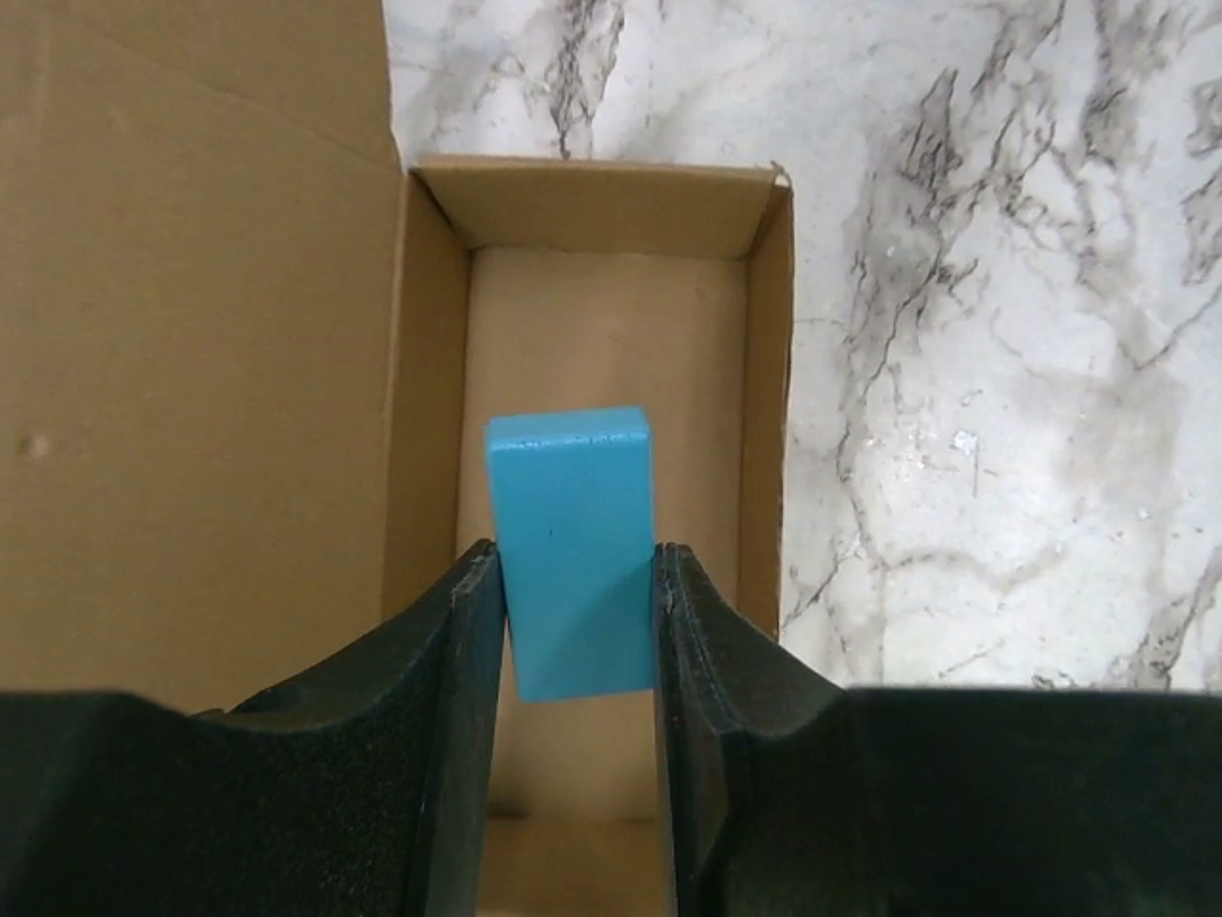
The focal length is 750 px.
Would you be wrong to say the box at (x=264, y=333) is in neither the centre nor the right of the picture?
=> no
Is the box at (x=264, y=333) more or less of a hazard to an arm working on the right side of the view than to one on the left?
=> less
